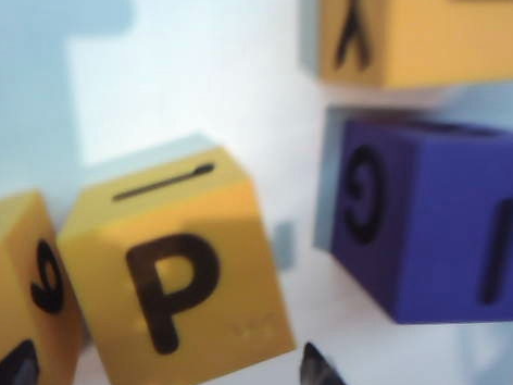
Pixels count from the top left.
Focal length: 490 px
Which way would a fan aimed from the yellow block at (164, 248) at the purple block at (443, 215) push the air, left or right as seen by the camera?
right
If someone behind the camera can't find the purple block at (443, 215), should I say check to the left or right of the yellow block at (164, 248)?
right
